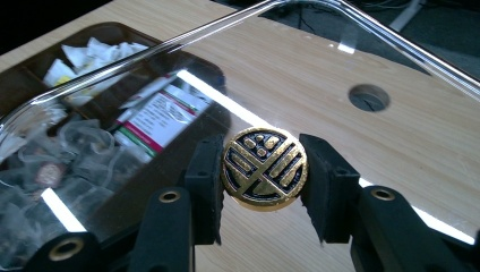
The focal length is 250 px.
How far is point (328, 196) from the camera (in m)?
0.07
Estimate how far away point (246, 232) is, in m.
0.22
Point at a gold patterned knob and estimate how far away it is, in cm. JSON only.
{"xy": [264, 162], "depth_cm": 8.9}
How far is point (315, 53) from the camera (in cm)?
36.8
